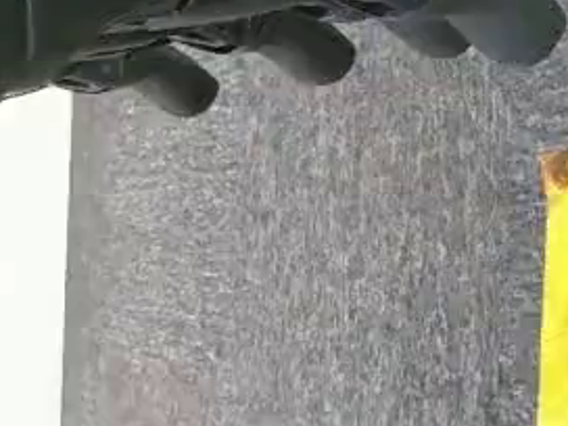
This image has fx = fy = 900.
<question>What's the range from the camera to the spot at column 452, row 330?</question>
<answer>970 mm</answer>
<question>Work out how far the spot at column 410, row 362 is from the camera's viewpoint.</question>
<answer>1025 mm</answer>
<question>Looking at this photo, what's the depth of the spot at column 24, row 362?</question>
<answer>1946 mm</answer>
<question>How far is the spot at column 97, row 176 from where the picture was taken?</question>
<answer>1885 mm</answer>
